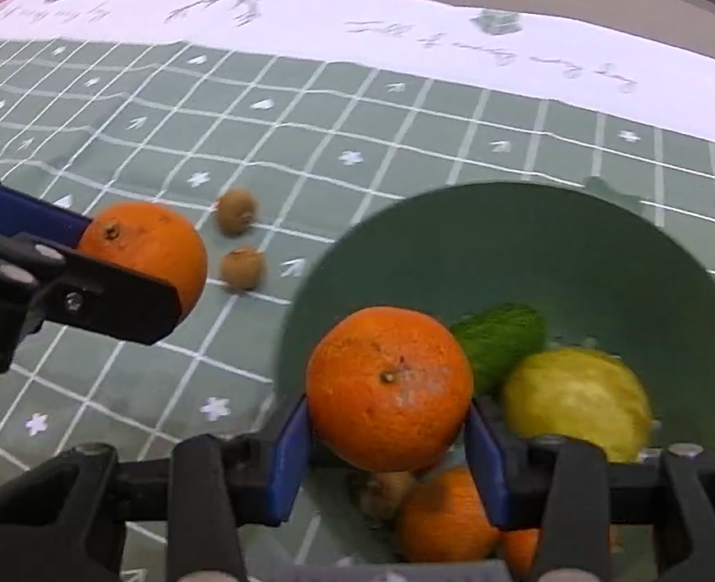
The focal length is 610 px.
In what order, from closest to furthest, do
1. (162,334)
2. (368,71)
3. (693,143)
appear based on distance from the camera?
(162,334), (693,143), (368,71)

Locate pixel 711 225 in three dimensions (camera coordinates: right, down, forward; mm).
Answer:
(241, -43, 370)

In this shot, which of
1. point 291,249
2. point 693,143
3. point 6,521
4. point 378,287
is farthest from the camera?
point 693,143

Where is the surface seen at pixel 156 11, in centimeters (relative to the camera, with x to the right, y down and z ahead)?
(-23.1, -31.0, 61.8)

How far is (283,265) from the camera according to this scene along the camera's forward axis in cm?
37.0

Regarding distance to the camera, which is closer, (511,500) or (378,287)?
(511,500)

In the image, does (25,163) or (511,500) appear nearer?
(511,500)

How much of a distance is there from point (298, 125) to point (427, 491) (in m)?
0.308

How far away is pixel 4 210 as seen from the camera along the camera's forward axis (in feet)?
0.543

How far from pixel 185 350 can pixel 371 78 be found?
28.3cm

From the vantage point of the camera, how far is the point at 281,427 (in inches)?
4.76

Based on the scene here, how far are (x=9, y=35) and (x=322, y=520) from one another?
69.8cm

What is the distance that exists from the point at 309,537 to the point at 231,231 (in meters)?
0.199

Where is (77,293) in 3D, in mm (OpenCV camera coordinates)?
(-66, 1, 135)

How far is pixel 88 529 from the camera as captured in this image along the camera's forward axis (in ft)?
0.227

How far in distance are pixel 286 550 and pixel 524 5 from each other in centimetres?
55.8

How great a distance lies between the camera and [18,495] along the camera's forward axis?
77 mm

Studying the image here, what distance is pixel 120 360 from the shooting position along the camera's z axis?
0.333m

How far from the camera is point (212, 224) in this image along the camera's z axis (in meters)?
0.394

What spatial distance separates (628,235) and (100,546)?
0.872 feet

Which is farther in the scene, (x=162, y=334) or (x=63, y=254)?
(x=162, y=334)

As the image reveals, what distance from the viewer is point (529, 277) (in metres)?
0.308

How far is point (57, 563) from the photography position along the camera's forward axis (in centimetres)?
5.8
